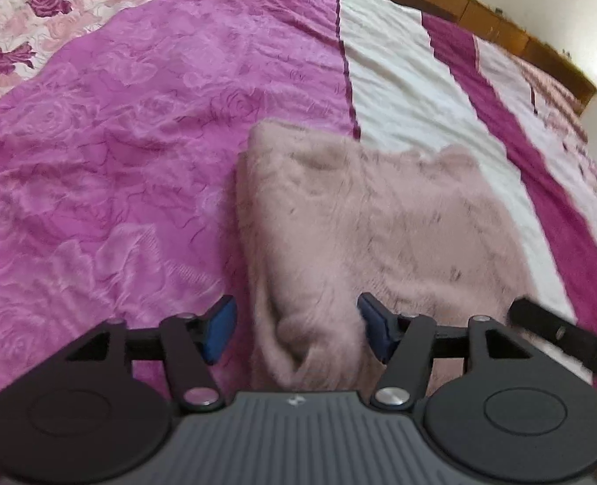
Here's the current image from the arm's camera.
<question>Which lies at a shorter distance from the camera: the surface at (403,321) or the surface at (395,249)? Tell me briefly.</question>
<answer>Looks like the surface at (403,321).</answer>
<question>What's the 3D distance the surface at (86,93) to the surface at (119,126), in centimeters? Tell me briefly.</question>
<answer>I get 8.7 centimeters.</answer>
<question>The surface at (333,25) — depth, in centimeters? Tell me briefly.</question>
<answer>Roughly 59.1 centimeters.</answer>
<question>How far does the camera sit from the surface at (548,202), in centimeters? Tell me briefly.</question>
<answer>41.0 centimeters or so.</answer>
<question>Guess how far the surface at (119,126) is from the lens. Give it in centimeters. Tell me briefly.</question>
<answer>That's 24.1 centimeters.</answer>
<question>What's the camera depth reading for the surface at (376,106), in centimeters? Tell me briefly.</question>
<answer>Somewhere near 40.9 centimeters.</answer>
<question>Where along the depth axis is the surface at (86,93), counting from the camera, in centimeters? Tell me briefly.</question>
<answer>26.2 centimeters.</answer>
<question>Say how far the surface at (395,249) is from the surface at (333,25). Give it in centimeters. Tell me briefly.</question>
<answer>That's roughly 62.2 centimeters.</answer>
